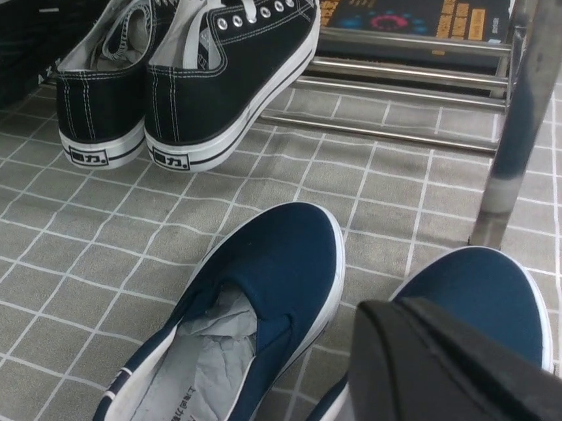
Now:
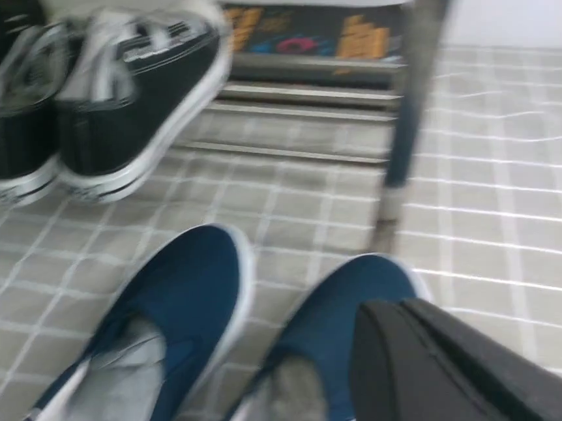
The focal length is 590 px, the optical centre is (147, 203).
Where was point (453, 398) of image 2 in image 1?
on the gripper
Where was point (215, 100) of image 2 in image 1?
[302, 75]
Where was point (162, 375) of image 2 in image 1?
[252, 350]
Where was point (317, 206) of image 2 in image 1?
[413, 192]
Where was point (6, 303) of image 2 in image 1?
[89, 262]
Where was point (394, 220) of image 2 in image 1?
[502, 213]
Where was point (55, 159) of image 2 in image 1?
[141, 125]
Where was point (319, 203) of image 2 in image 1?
[414, 188]
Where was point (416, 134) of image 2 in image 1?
[538, 122]
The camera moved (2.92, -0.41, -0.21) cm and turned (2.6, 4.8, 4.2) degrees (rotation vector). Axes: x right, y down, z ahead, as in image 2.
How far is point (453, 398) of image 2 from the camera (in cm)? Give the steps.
Match in image 1: it moves with the camera, so can't triangulate
Estimated depth ≈ 8.7 cm
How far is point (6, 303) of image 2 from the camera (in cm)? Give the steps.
Match in image 1: (89, 262)
Lens distortion: small
With the camera's turn undone = (89, 262) rotated by (-2.6, -4.8, -4.2) degrees = (44, 296)
Parallax in x = 44 - 6 = 38 px
Pixels from centre = 44 - 147 = -103 px
Depth = (focal length × move right - pixels from centre × move ahead) / parallax = (590 × 2.92 - (-103) × (-0.21)) / 38 = (1722.8 - 21.63) / 38 = 1701.17 / 38 = 44.8 cm
